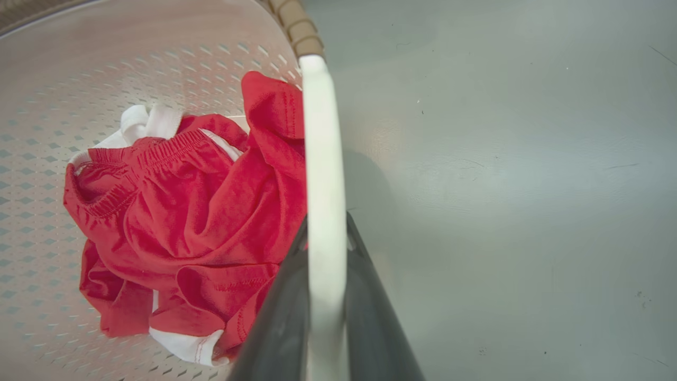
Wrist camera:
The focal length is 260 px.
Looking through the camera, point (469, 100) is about 0.203 meters away.
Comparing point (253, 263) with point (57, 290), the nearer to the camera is point (253, 263).
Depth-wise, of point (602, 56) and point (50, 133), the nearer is point (602, 56).
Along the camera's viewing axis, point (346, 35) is 0.225 meters out.
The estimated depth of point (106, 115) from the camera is 0.222 meters.
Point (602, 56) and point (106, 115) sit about 0.401 meters from each other.
